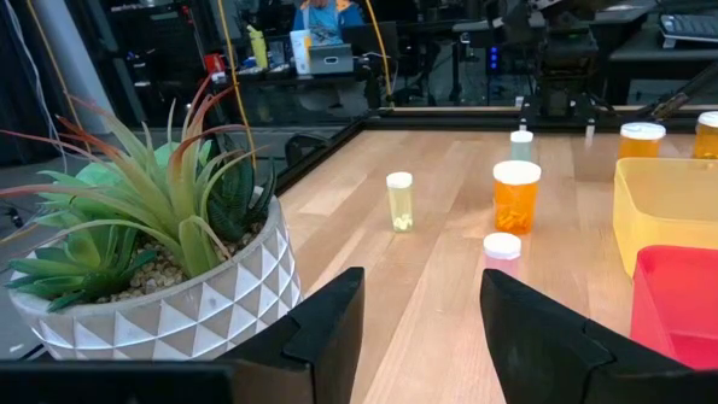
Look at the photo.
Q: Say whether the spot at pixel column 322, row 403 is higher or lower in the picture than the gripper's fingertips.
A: Lower.
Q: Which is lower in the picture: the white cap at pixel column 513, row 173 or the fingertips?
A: The fingertips.
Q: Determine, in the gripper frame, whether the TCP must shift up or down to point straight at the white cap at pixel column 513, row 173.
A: Down.
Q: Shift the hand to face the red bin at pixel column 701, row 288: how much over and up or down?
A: Right by 7.7 inches, down by 2.9 inches.
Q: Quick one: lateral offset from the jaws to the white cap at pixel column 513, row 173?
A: Right by 4.4 inches.
